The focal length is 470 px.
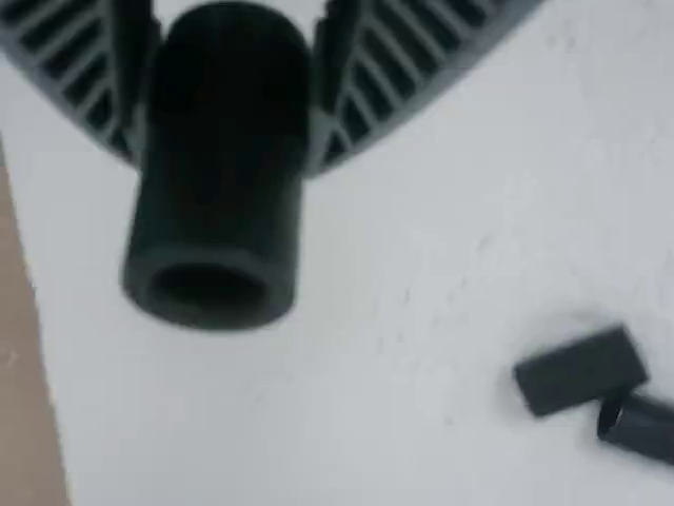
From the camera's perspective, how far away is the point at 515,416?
0.862 ft

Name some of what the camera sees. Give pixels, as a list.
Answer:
- black cylindrical sleeve [217, 191]

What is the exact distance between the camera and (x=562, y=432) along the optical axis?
0.261 m
